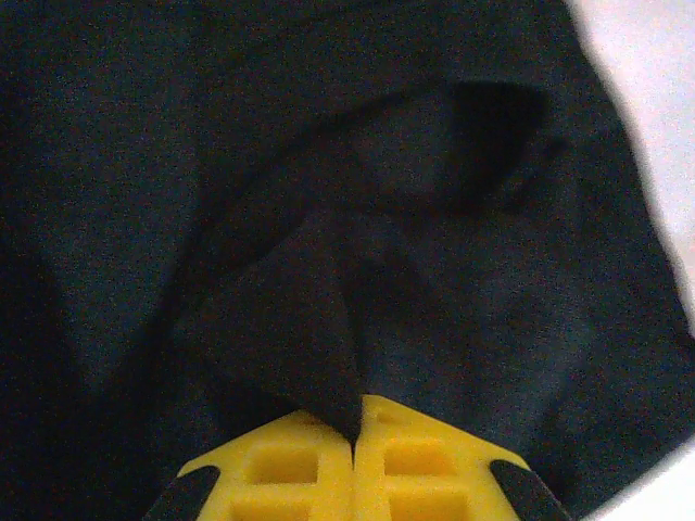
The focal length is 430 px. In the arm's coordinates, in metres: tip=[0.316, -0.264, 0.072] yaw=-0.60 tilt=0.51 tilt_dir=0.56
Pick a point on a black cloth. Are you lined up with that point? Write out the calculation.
Black cloth: at (315, 326)
Where the gripper would land: (329, 378)
Gap right in the image ~ -0.008 m
Gap up in the image ~ 0.019 m
Image right, in the arm's axes = (cos(yaw), sin(yaw)) = (cos(-0.60), sin(-0.60)) = (0.825, -0.565)
Image up, in the arm's axes = (-sin(yaw), cos(yaw)) = (0.565, 0.825)
Move = gap right * image right + gap up * image up = -0.008 * (0.825, -0.565) + 0.019 * (0.565, 0.825) = (0.004, 0.020) m
Target = tip + move = (0.316, -0.264) + (0.004, 0.020) = (0.320, -0.244) m
Length of the move = sqrt(0.004**2 + 0.020**2) = 0.02040 m
Lined up (within 0.02 m)? 0.02040 >= 0.02, so no
